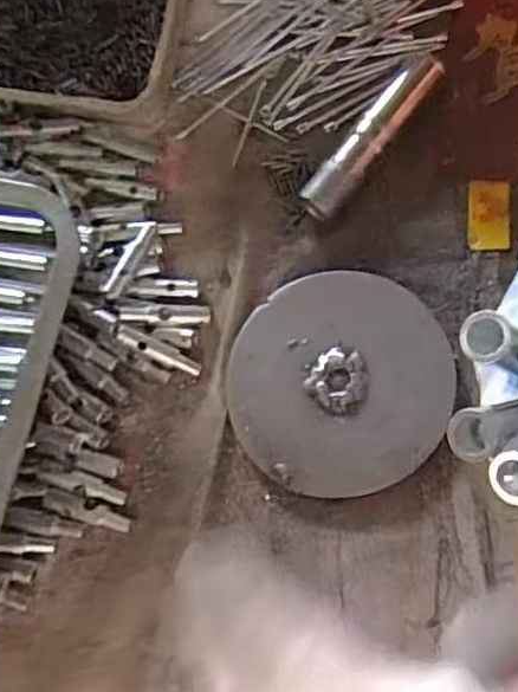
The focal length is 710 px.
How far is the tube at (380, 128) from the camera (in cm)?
44.2
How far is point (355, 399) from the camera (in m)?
0.398
